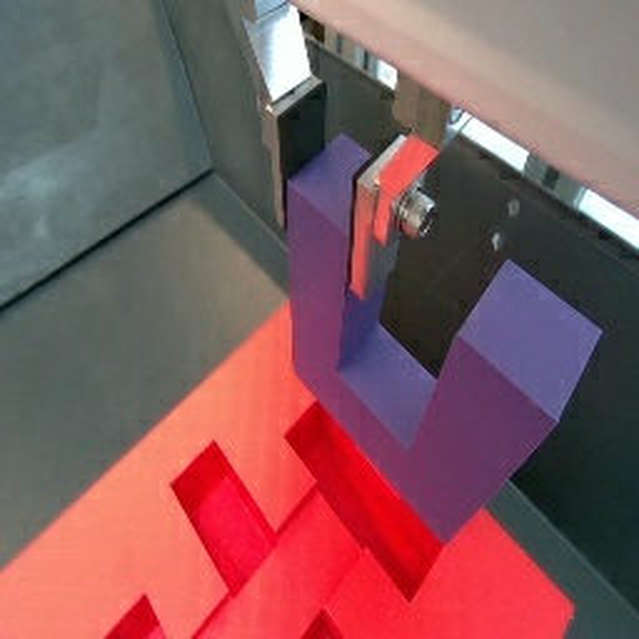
**Question:** The spot at (420, 473) — depth? A rough figure will do.
**Answer:** 17 centimetres

**Question:** Between the spot at (562, 136) and the spot at (617, 450), which is at greater depth?
**Answer:** The spot at (617, 450)

**Question:** depth from camera for the spot at (522, 560)
A rough figure will do.
**Answer:** 22 centimetres

